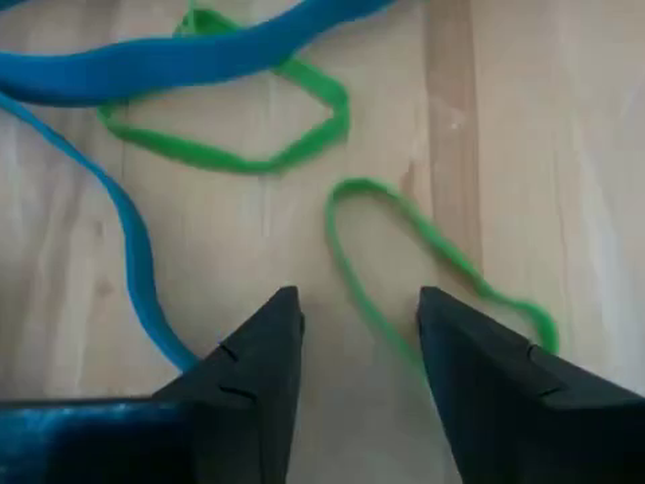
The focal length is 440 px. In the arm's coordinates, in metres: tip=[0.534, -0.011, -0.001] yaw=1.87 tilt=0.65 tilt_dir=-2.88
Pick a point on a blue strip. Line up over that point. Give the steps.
Blue strip: pixel (126, 69)
Where the gripper would land: (361, 316)
Gap right in the image ~ -0.060 m
Gap up in the image ~ 0.059 m
Image right, in the arm's axes = (cos(yaw), sin(yaw)) = (cos(1.87), sin(1.87)) = (-0.295, 0.956)
Image up, in the arm's axes = (-sin(yaw), cos(yaw)) = (-0.956, -0.295)
Move = gap right * image right + gap up * image up = -0.060 * (-0.295, 0.956) + 0.059 * (-0.956, -0.295) = (-0.039, -0.075) m
Goal = tip + move = (0.534, -0.011) + (-0.039, -0.075) = (0.495, -0.086) m
Distance to move = sqrt((-0.039)**2 + (-0.075)**2) = 0.085 m
Lined up before the move (within 0.02 m)? 0.085 >= 0.02, so no
